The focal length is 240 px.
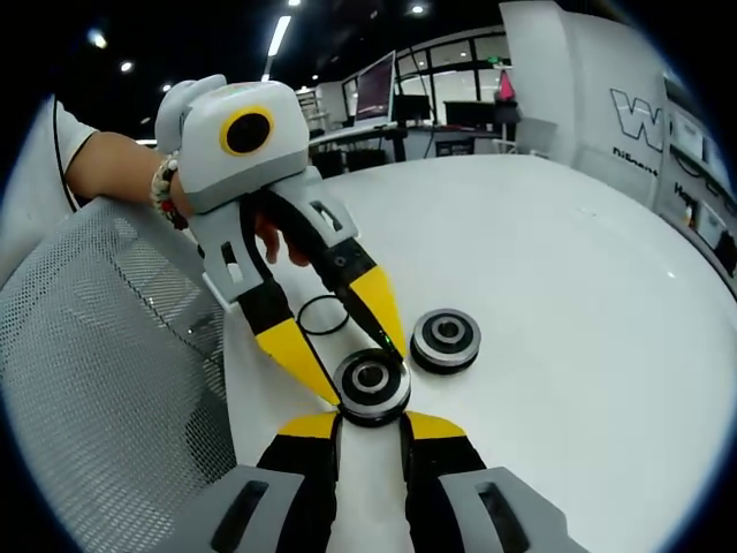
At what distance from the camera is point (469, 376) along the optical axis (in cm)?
13.5

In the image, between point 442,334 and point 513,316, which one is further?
point 513,316

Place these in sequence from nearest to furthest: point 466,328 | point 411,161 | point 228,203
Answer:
point 228,203, point 466,328, point 411,161

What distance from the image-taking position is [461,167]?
0.527 meters

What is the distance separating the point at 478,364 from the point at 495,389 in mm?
21

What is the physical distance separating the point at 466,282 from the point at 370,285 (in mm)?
113

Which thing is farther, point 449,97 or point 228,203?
point 449,97

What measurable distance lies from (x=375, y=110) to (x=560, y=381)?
2.580 ft

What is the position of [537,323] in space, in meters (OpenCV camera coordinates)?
(0.128, 0.024, 0.156)

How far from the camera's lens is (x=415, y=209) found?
331 millimetres

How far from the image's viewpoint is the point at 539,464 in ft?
0.271

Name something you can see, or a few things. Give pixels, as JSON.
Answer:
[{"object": "loose rubber ring", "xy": [324, 315]}]

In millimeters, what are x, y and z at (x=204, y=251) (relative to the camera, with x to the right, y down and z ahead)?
(-90, -22, 108)

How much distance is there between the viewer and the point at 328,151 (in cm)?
302.0

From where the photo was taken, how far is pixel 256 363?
0.525ft

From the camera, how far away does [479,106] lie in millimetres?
2086

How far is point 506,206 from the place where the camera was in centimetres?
32.2

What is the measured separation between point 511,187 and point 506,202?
10.7 centimetres
